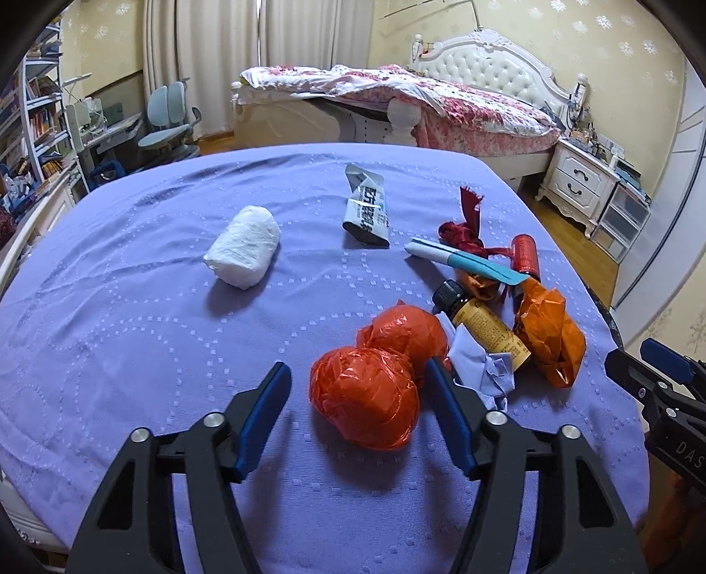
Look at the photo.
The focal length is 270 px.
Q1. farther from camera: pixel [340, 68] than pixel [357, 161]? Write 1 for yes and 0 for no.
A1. 1

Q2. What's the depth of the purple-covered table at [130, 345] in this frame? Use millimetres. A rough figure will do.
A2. 135 mm

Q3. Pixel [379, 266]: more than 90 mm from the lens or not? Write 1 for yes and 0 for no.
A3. 1

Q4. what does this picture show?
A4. a gripper's open jaws over a cloth-covered table with various small items on it, in a bedroom.

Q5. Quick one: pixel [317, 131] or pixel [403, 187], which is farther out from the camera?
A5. Pixel [317, 131]

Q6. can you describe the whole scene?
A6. a table with a purple-blue cloth stands in a bedroom, with a bundle wrapped in shiny red plastic, a white lump, a small bottle and some crumpled wrapped things on it. black gripper jaws with blue pads reach in from the bottom. behind the table there's a bed with floral bedding, a white nightstand, a desk chair, shelves and curtains.

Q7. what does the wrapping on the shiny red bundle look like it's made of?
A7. thin plastic

